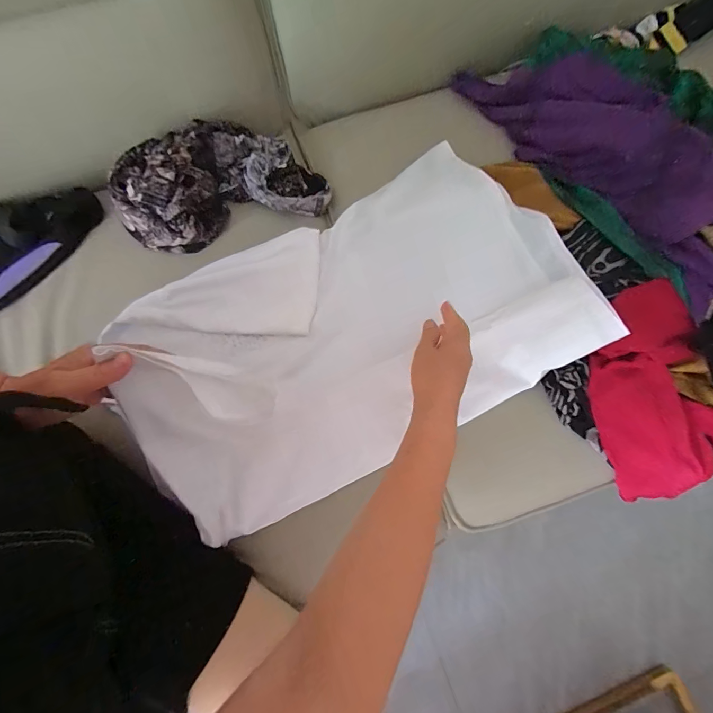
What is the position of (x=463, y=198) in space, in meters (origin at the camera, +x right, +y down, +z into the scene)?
(0.146, -0.216, 0.504)

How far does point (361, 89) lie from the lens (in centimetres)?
62.1

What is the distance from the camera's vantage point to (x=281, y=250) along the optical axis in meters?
0.535

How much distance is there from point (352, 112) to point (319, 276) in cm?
33.5

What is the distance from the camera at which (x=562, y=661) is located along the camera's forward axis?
762 mm

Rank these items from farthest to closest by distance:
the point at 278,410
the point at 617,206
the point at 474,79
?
the point at 474,79 → the point at 617,206 → the point at 278,410

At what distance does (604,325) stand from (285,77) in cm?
58.1

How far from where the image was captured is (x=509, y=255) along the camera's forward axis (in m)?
0.502

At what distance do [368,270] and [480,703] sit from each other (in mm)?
914

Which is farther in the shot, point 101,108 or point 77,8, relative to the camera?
point 101,108

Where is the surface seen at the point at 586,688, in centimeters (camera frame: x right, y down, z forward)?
(46.0, 66.4, 73.7)

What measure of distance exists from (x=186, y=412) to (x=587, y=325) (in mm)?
469

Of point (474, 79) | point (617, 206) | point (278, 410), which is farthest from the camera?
point (474, 79)

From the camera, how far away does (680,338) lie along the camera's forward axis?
467 mm

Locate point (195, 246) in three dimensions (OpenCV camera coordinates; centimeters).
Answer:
(-23.8, -16.3, 54.4)

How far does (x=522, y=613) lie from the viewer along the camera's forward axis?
741 mm

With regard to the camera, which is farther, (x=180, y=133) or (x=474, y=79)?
(x=474, y=79)

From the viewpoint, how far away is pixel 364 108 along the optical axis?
644mm

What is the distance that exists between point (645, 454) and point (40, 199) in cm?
92.4

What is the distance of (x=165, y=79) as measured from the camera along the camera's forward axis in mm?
524

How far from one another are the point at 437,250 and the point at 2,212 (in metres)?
0.638

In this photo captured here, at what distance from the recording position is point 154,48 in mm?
489

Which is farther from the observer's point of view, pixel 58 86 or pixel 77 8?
pixel 58 86
